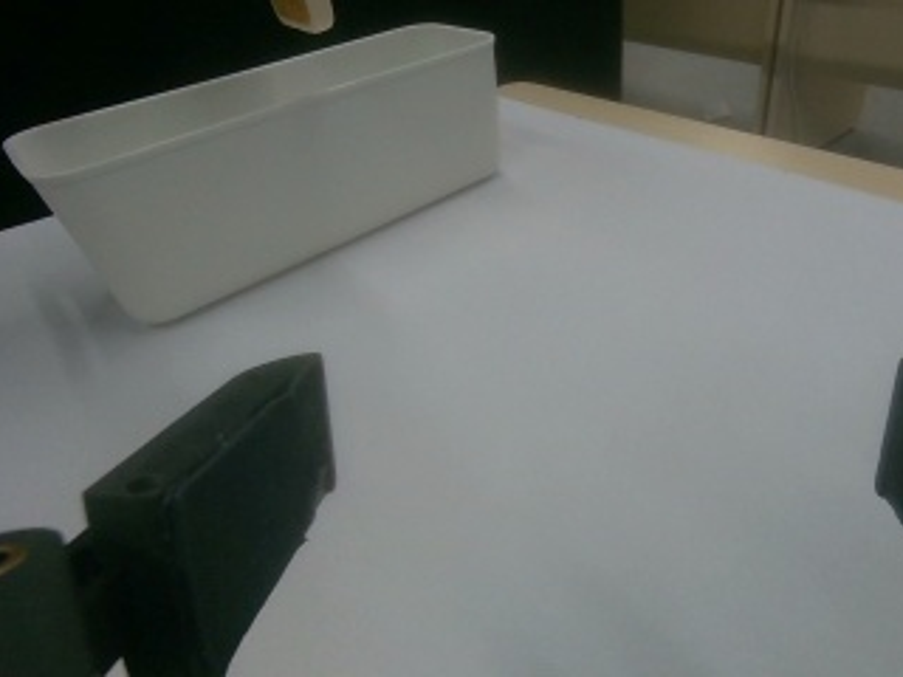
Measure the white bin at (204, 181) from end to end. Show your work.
True size ≈ 25.4 cm
Opposite edges: (72, 231), (494, 117)
Apparent size = √((494 − 72)² + (231 − 117)²) = 437 px
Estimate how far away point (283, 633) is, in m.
0.199
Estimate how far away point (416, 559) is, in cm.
21.6
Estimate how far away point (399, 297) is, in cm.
34.5
